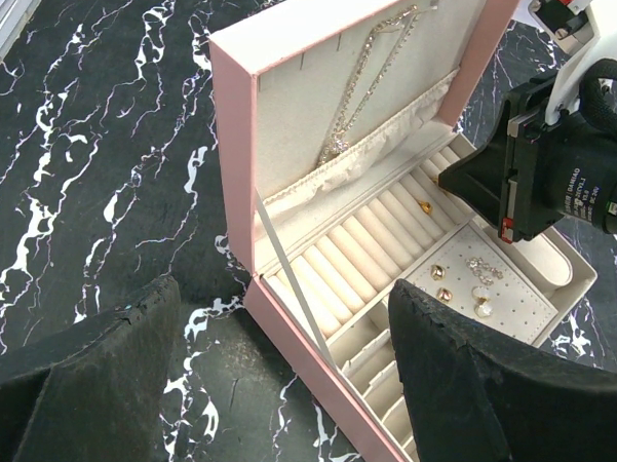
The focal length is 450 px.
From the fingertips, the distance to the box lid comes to 8.9 centimetres.
